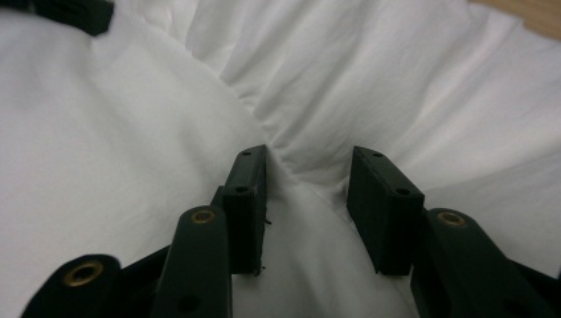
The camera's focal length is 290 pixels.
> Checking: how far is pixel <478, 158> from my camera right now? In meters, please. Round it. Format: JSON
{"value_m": 0.12}
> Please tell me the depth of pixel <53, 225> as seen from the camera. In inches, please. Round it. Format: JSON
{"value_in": 5}
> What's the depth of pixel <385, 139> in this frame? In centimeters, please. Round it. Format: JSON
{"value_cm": 13}
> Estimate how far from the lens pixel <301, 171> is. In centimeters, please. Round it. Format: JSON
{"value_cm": 13}
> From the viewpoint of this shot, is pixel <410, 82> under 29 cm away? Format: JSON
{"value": true}
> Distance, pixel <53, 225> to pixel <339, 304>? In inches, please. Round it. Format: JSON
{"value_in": 5}
